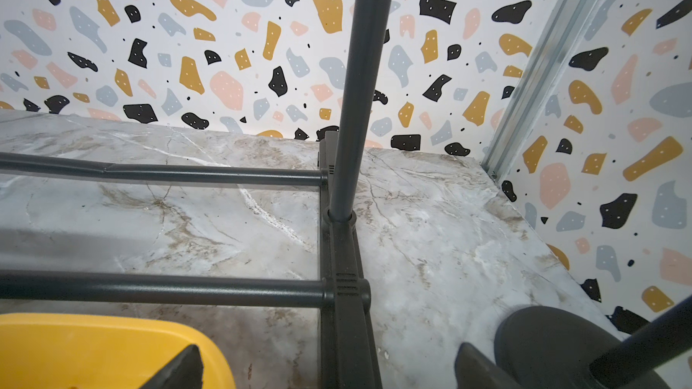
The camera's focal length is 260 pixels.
What's the spacing between the jaw tips and the yellow tub at column 35, row 356? No need to be exact. Reply in plain English.
approx 16 cm
